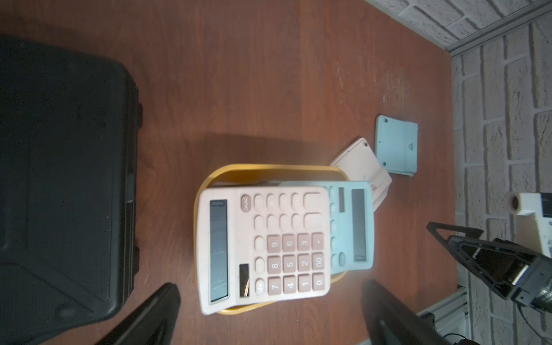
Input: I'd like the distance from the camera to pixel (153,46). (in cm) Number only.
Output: 25.1
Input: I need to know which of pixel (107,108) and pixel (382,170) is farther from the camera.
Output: pixel (382,170)
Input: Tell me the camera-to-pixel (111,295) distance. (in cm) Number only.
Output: 17.7
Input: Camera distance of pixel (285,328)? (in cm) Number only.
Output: 33.1
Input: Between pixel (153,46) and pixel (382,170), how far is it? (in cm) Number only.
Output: 45.6
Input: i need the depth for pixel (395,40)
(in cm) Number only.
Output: 49.4
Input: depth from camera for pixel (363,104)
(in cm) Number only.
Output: 43.3
